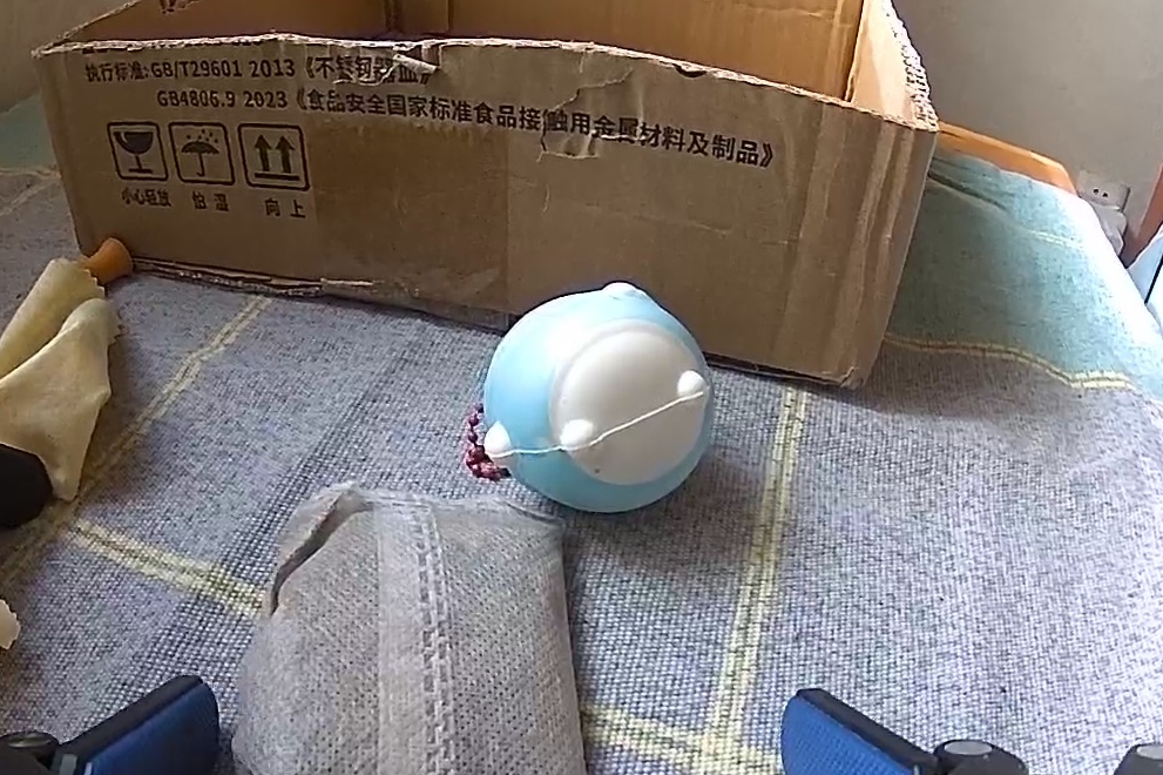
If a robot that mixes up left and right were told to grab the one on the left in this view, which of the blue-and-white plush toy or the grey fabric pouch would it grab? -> The blue-and-white plush toy.
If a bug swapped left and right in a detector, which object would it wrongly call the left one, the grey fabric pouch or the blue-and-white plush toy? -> The blue-and-white plush toy.
